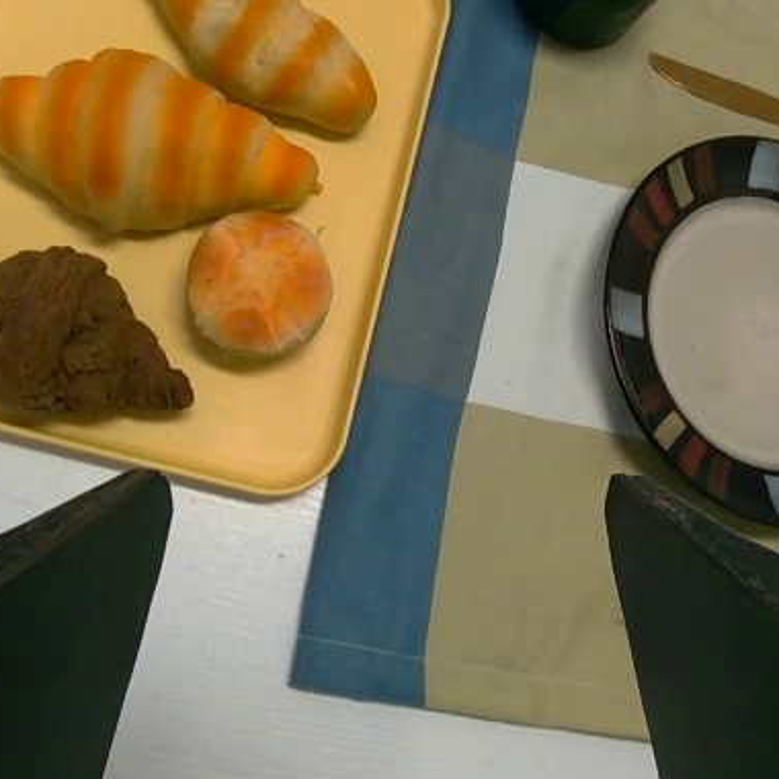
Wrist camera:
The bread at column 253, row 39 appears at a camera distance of 376mm.
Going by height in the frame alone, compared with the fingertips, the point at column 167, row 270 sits higher.
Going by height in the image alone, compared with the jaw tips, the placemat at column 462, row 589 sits lower.
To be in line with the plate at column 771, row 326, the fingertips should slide 209mm to the right.
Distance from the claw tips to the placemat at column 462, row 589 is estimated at 251mm.
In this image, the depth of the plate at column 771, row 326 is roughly 460mm.
